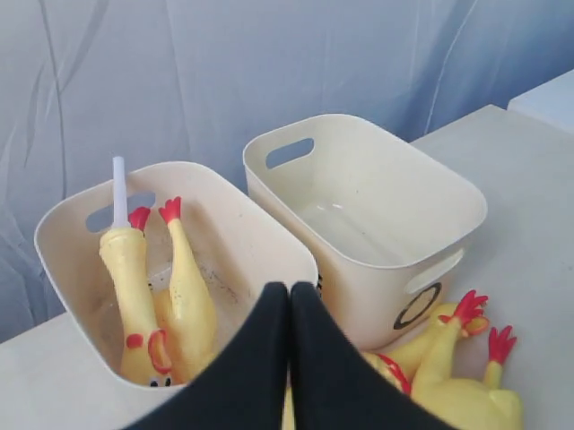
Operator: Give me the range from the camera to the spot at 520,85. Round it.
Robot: 111 cm.
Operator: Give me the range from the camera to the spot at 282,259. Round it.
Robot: 40 cm.
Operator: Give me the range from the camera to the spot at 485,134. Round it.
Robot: 80 cm.
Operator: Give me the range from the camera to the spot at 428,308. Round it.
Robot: 46 cm.
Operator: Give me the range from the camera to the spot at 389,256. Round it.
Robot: 56 cm.
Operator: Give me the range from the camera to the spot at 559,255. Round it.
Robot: 57 cm.
